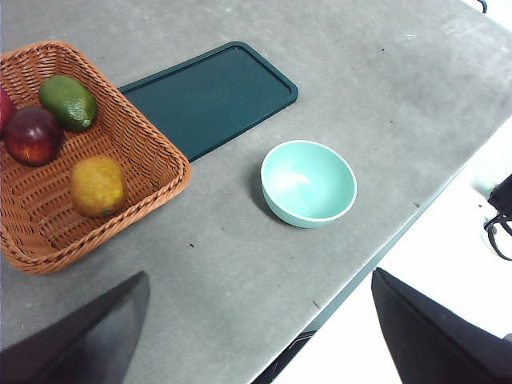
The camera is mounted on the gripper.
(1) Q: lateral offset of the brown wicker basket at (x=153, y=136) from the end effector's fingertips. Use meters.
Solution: left 0.127 m
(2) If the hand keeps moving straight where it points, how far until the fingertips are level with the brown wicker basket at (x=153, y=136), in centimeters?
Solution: 31.3 cm
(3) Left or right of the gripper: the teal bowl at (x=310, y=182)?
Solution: right
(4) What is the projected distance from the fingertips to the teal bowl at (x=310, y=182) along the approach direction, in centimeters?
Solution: 36.5 cm
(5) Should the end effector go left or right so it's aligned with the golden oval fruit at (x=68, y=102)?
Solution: left
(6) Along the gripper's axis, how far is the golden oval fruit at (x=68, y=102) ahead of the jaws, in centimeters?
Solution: 33.9 cm
